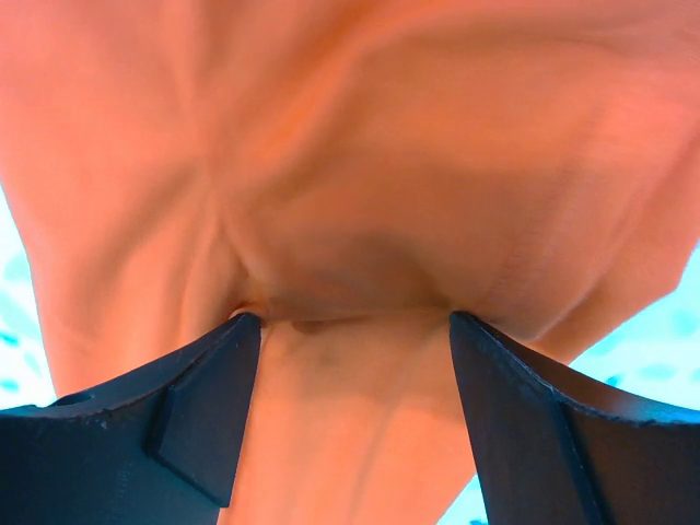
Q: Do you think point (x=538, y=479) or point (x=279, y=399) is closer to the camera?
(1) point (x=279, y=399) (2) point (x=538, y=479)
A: 2
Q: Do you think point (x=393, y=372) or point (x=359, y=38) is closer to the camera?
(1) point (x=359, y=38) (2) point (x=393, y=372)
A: 1
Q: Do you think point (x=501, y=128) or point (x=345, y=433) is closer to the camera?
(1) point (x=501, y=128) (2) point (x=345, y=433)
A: 1
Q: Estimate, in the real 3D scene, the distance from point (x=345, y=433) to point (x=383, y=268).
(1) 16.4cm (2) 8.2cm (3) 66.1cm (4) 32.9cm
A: 2
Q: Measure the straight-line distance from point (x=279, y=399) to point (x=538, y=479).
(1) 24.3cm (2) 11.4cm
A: 2
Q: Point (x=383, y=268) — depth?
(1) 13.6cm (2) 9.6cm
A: 1
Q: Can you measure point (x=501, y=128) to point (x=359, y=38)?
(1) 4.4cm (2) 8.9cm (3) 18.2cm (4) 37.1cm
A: 1
